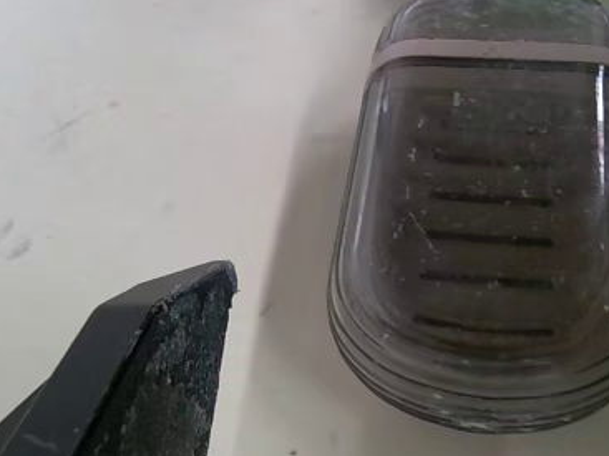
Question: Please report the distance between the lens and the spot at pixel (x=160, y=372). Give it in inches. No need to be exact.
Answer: ~3 in

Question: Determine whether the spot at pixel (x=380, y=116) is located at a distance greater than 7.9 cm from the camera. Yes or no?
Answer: yes

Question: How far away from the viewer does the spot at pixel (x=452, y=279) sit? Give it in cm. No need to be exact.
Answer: ~12 cm

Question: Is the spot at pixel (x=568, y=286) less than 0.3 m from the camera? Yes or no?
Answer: yes

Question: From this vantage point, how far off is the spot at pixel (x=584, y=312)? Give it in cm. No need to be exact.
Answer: ~11 cm

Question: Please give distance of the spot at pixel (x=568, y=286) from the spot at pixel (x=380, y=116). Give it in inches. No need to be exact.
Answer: ~2 in

